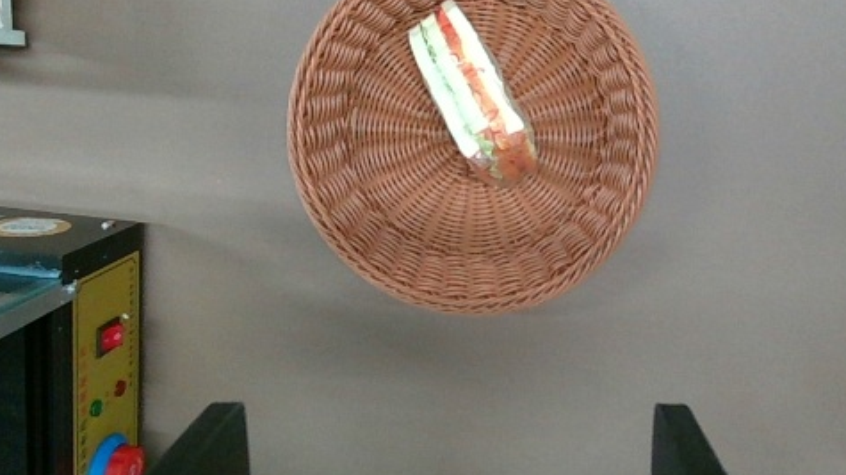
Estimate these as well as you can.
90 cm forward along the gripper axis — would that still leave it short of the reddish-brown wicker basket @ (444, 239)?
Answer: no
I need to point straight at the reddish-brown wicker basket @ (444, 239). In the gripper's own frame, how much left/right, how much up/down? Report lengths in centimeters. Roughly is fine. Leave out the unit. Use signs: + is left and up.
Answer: +4, -6
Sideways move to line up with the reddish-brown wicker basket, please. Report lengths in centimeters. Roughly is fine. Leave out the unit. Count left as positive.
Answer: +4
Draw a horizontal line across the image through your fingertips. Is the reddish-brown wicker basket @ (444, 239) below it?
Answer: no
